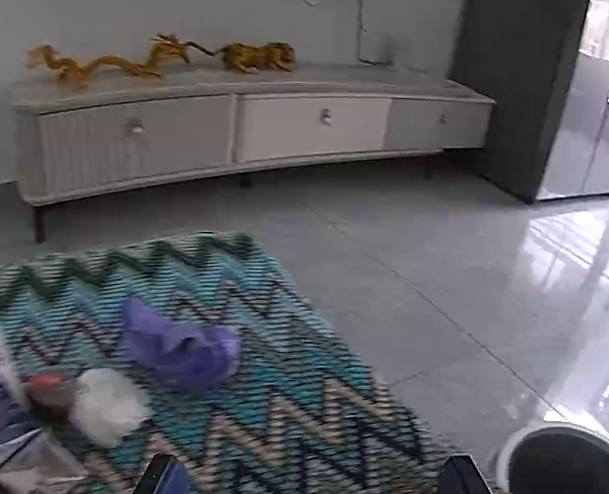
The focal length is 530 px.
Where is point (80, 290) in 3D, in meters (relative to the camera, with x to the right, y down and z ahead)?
(-0.189, 0.032, 0.417)

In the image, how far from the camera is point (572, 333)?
130.1 centimetres

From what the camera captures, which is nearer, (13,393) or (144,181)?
(13,393)

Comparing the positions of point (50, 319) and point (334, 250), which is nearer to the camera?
point (50, 319)

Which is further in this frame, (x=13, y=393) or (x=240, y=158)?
(x=240, y=158)

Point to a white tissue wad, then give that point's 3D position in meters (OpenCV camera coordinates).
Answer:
[108,408], at (-0.115, 0.091, 0.281)

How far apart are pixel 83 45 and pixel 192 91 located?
1.275ft

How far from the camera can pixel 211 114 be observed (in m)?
1.489

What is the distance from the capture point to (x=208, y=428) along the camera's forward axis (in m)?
0.313

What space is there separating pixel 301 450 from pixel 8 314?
262 millimetres

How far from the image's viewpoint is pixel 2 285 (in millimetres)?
406

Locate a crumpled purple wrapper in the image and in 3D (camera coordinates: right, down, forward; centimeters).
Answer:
[181,344], at (-7.9, 6.1, 32.5)

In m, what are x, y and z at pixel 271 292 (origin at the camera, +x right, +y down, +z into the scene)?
(-0.028, 0.039, 0.451)

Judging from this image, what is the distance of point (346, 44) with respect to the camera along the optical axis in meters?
1.934

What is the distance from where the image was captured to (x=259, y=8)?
5.500ft

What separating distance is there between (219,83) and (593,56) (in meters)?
1.448

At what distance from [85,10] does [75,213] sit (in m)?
0.626

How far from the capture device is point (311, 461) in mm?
300

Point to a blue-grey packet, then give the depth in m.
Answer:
(1, 413), 0.249 m

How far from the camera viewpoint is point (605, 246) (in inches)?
74.64

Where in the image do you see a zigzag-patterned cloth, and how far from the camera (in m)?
(305,421), 0.328 m
